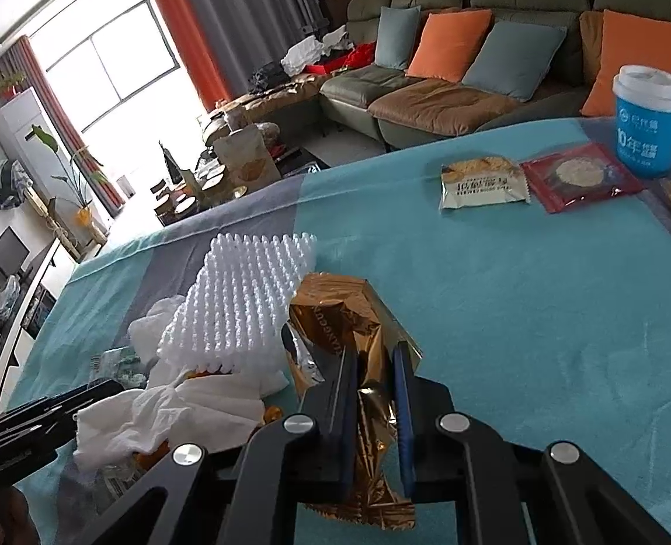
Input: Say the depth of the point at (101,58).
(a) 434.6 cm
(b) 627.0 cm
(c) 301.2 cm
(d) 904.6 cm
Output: (c)
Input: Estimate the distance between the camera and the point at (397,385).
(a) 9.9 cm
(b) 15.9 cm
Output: (a)
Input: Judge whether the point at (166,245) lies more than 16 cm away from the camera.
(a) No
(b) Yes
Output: (b)
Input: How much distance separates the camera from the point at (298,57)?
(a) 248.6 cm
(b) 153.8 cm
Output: (a)
